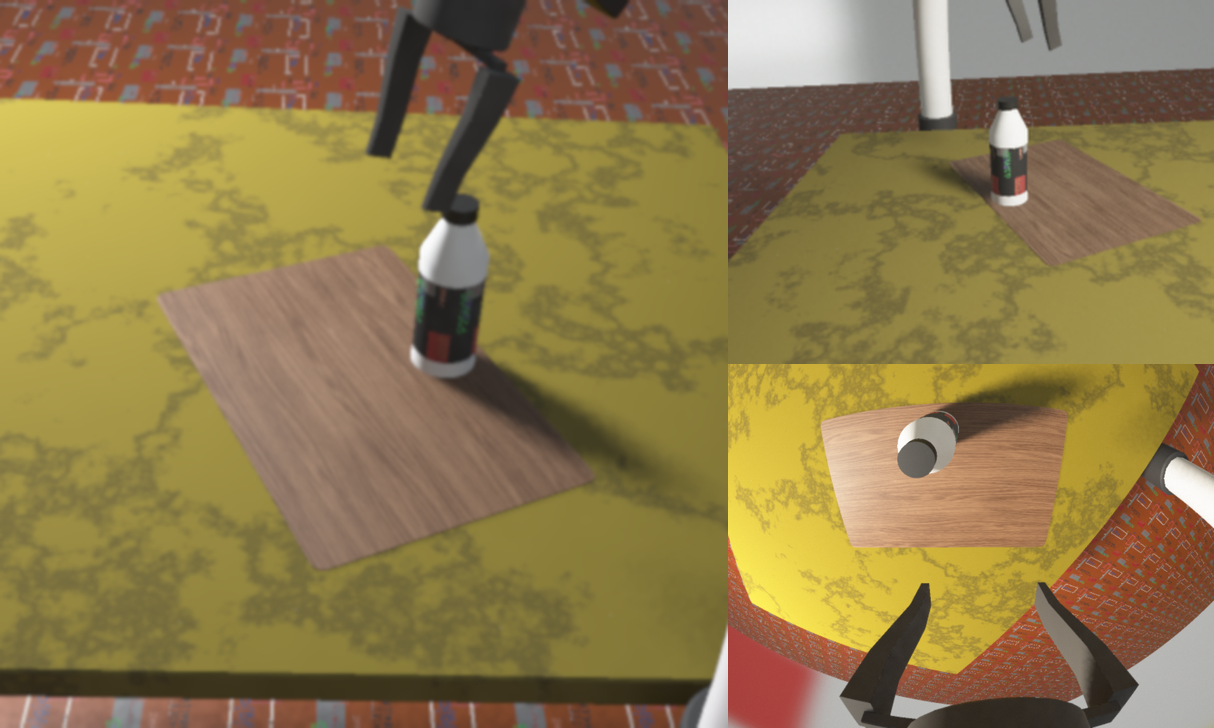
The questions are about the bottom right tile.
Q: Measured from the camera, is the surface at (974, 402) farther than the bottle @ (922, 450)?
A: yes
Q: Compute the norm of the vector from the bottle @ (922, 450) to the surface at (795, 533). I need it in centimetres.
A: 40.5 centimetres
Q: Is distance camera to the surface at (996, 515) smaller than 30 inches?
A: yes
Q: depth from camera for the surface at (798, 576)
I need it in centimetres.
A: 46.3 centimetres
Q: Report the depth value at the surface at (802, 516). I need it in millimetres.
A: 365 millimetres
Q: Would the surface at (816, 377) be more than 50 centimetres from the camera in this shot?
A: no
